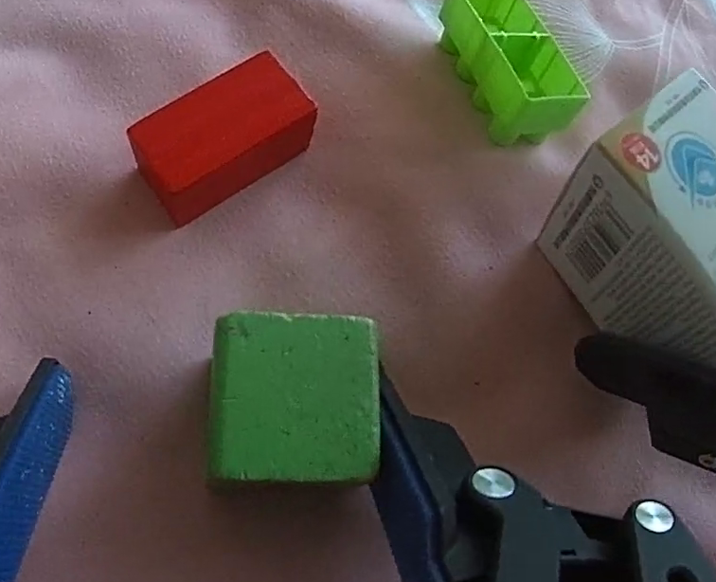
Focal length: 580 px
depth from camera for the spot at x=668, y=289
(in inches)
4.2 in

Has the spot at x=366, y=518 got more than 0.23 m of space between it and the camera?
No

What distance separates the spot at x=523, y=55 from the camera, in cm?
14.0 cm

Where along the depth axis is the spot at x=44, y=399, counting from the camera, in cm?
9.0 cm

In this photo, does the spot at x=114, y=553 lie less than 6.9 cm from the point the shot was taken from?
No

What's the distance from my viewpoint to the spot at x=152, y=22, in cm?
14.1 cm

